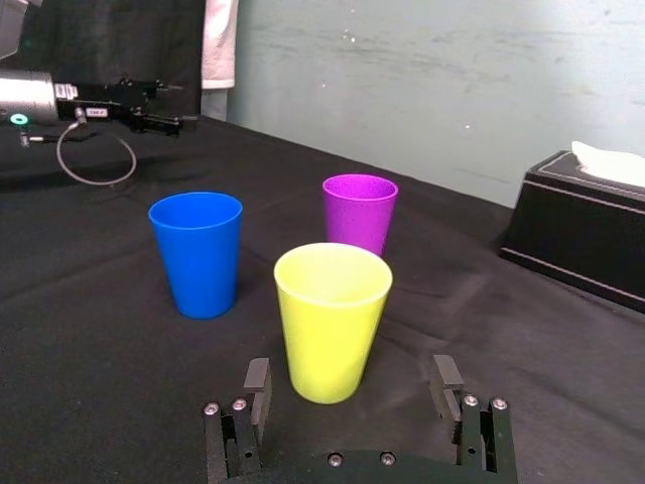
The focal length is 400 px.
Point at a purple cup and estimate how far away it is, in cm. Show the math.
Location: (359, 211)
Edges: (325, 202), (390, 219)
Apparent size = sqrt((390 - 325)^2 + (219 - 202)^2) = 67 px
True size: about 5.6 cm
Distance = focal length * true size / apparent size = 400 * 5.6 / 67 = 33.4 cm
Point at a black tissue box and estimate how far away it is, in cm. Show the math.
Location: (586, 237)
Edges: (569, 283), (618, 152)
Apparent size = sqrt((618 - 569)^2 + (283 - 152)^2) = 140 px
True size: about 13.4 cm
Distance = focal length * true size / apparent size = 400 * 13.4 / 140 = 38.3 cm
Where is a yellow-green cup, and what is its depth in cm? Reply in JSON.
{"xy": [333, 320], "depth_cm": 19.5}
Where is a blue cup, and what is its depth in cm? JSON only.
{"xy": [198, 252], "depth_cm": 26.3}
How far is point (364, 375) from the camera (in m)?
0.261
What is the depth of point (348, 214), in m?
0.320
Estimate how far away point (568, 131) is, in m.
0.688
